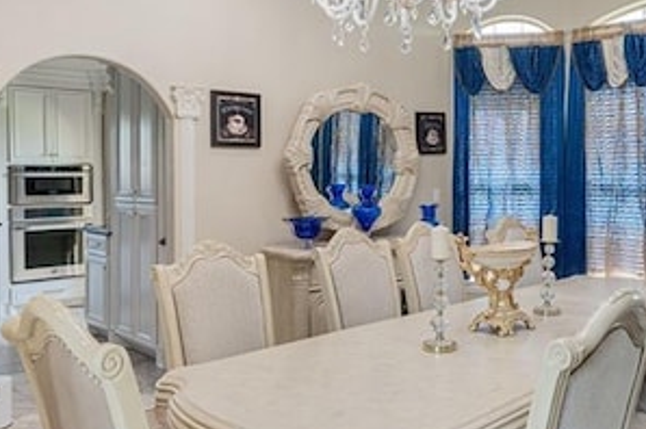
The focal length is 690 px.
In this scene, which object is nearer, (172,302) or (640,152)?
(172,302)

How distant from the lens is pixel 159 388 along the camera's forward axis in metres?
2.11

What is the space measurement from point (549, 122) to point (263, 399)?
13.2ft

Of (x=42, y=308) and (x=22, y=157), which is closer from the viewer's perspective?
(x=42, y=308)

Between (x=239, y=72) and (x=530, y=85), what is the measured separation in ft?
7.62

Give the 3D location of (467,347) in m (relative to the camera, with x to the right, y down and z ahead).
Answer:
(0.52, 0.47, 2.44)

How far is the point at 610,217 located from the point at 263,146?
2.60 meters

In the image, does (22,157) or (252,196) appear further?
(22,157)

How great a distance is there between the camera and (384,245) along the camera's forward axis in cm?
335

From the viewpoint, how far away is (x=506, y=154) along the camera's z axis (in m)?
5.43

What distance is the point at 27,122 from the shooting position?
6.56 m

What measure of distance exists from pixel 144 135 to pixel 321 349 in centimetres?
304

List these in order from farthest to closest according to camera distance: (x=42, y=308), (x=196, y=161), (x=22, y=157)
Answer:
(x=22, y=157) > (x=196, y=161) > (x=42, y=308)

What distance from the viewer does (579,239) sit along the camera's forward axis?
5.12 meters

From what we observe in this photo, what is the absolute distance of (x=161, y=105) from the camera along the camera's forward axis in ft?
13.3

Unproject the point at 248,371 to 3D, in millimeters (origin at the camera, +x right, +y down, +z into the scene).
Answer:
(-226, 487, 2208)

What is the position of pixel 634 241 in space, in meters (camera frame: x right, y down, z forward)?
(2.25, 0.20, 4.85)

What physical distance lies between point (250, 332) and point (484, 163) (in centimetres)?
330

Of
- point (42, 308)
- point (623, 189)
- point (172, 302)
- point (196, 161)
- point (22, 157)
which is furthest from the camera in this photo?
point (22, 157)

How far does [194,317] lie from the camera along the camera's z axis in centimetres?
256

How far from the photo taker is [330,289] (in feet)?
9.94

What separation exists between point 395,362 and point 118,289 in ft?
12.1

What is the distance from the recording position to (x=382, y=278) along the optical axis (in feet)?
10.7
